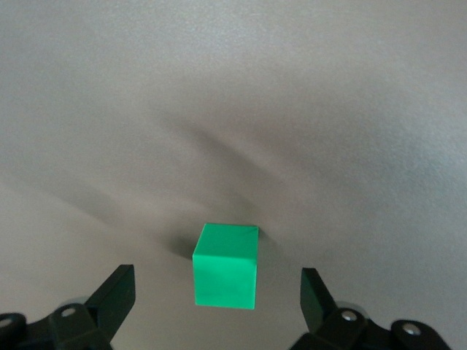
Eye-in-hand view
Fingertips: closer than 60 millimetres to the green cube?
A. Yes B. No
A.
